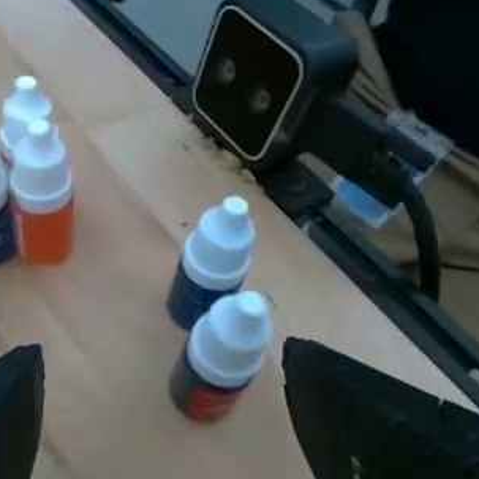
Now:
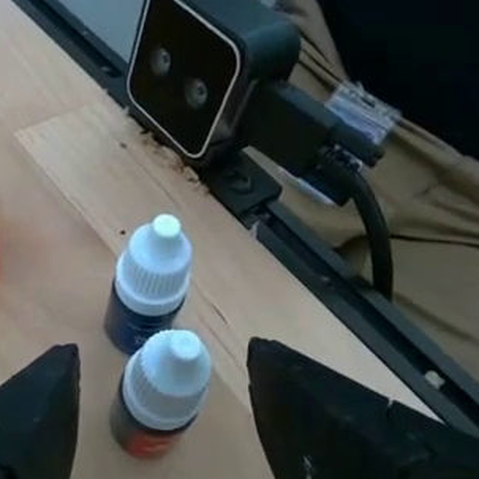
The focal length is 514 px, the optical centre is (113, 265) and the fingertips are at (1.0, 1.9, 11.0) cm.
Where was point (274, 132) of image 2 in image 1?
[330, 139]
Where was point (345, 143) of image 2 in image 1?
[398, 149]
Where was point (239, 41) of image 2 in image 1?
[302, 53]
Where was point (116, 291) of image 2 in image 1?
[182, 267]
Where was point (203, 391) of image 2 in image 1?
[263, 349]
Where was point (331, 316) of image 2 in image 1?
[377, 312]
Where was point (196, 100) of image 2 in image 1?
[259, 107]
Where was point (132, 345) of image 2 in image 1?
[191, 318]
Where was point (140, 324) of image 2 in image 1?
[202, 298]
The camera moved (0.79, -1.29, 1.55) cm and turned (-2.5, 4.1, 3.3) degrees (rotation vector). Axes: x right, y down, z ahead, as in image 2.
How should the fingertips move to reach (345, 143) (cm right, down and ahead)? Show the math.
In image 1: (398, 149)
Lens distortion: small
Without the rotation = (398, 149) rotated by (2.5, -4.1, -3.3) degrees = (347, 115)
Disparity in y = 115 − 143 = -28 px
Pixels from centre = 115 − 265 = -150 px
Depth = (focal length × move down − pixels from centre × move ahead) ÷ disparity = (514 × (-1.29) − (-150) × 1.55) ÷ (-28) = (-663.06 − (-232.5)) ÷ (-28) = -430.56 ÷ (-28) = 15.4 cm
Right of the camera = (x − centre x) × depth ÷ focal length = (345 − 113) × 15.4 ÷ 514 = 7.0 cm
Down from the camera = (y − centre y) × depth ÷ focal length = (143 − 265) × 15.4 ÷ 514 = -3.7 cm
From the fingertips = (right, down, depth) − fingertips = (7.0, -3.7, 15.4) − (1.0, 1.9, 11.0) = (6.0, -5.6, 4.4) cm
If I closed now, would that point be between the fingertips? no
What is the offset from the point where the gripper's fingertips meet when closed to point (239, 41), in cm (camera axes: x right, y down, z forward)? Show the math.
In image 1: (302, 53)
Lens distortion: small
Without the rotation = (302, 53) rotated by (2.5, -4.1, -3.3) degrees = (251, 22)
Disparity in y = 22 − 41 = -19 px
Pixels from centre = 22 − 265 = -243 px
Depth = (focal length × move down − pixels from centre × move ahead) ÷ disparity = (514 × (-1.29) − (-243) × 1.55) ÷ (-19) = (-663.06 − (-376.65)) ÷ (-19) = -286.41 ÷ (-19) = 15.1 cm
Right of the camera = (x − centre x) × depth ÷ focal length = (239 − 113) × 15.1 ÷ 514 = 3.7 cm
Down from the camera = (y − centre y) × depth ÷ focal length = (41 − 265) × 15.1 ÷ 514 = -6.6 cm
From the fingertips = (right, down, depth) − fingertips = (3.7, -6.6, 15.1) − (1.0, 1.9, 11.0) = (2.7, -8.5, 4.1) cm
If I closed now, would that point be between the fingertips? no
